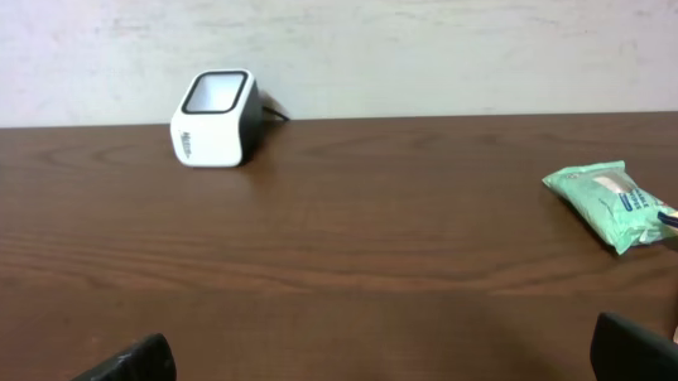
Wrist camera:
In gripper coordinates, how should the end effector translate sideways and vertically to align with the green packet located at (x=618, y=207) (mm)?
It's 209 mm right and 70 mm down in the gripper's frame.
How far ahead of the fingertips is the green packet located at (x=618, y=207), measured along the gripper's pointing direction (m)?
Estimated 0.247 m.
